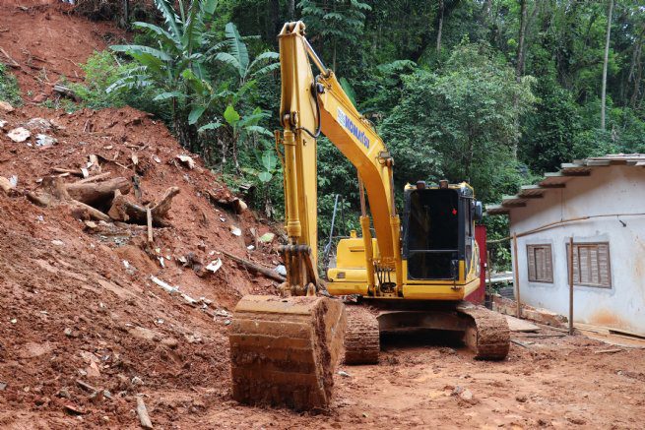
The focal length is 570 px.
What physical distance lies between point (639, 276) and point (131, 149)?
9.95 meters

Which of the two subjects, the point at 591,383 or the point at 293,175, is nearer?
the point at 293,175

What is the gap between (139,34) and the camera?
1811 cm

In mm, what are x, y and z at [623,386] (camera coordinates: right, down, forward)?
(3294, 1873, 6199)

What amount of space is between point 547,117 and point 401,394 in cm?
2311

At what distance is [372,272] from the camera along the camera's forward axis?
803 centimetres

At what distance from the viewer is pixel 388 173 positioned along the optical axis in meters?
7.47

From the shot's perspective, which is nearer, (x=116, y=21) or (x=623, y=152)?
(x=116, y=21)

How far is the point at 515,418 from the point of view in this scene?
15.7 feet

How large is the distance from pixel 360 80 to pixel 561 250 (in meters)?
11.0

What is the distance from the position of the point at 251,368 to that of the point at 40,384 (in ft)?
4.90

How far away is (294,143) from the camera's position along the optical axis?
4793 millimetres

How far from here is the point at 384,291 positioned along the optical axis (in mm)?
8094

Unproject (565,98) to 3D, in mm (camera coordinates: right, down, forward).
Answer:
(11485, -5487, 26781)

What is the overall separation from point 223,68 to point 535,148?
54.0ft

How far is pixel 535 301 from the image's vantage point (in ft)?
45.6

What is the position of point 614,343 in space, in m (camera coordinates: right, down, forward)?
(4.94, 2.18, 9.59)

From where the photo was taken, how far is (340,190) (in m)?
17.6

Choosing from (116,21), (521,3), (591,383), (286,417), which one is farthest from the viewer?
(521,3)

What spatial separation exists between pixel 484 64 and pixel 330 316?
57.3ft

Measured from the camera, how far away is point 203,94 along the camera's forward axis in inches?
513

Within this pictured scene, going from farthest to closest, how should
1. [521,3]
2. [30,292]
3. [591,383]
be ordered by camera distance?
[521,3] > [591,383] > [30,292]

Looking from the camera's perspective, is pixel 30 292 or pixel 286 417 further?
pixel 30 292
